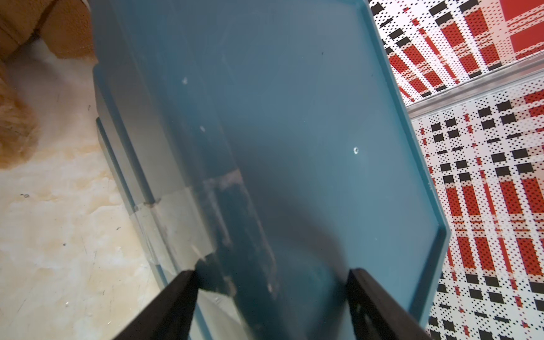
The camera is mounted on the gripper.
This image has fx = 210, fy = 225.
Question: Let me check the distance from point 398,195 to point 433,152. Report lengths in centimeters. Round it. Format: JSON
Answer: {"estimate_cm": 59}

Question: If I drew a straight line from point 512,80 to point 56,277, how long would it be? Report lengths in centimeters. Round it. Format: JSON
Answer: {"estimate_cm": 84}

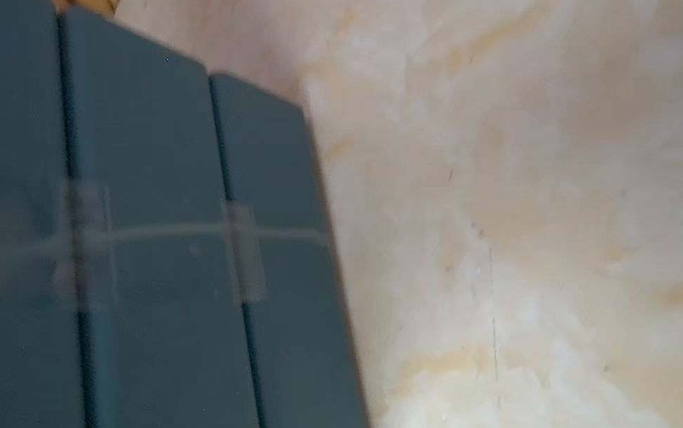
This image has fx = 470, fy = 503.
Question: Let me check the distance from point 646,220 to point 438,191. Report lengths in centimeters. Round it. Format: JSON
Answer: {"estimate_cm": 9}

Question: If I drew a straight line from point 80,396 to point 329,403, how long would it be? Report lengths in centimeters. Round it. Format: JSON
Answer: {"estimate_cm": 13}

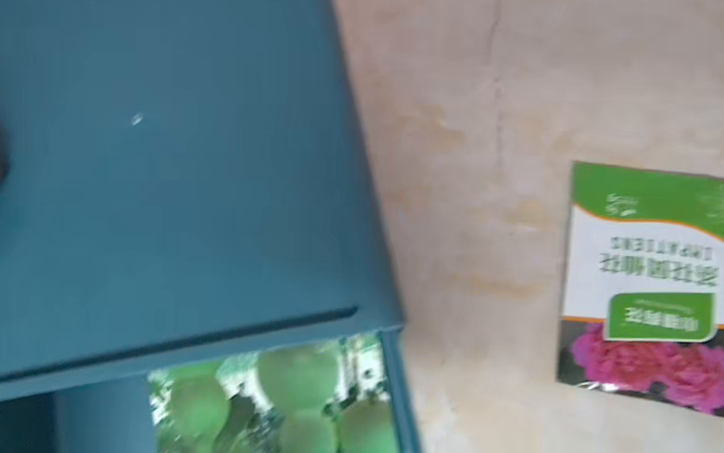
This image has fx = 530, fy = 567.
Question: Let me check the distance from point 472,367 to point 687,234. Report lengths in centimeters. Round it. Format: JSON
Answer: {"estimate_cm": 17}

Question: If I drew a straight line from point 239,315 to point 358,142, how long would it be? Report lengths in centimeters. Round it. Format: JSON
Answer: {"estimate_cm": 8}

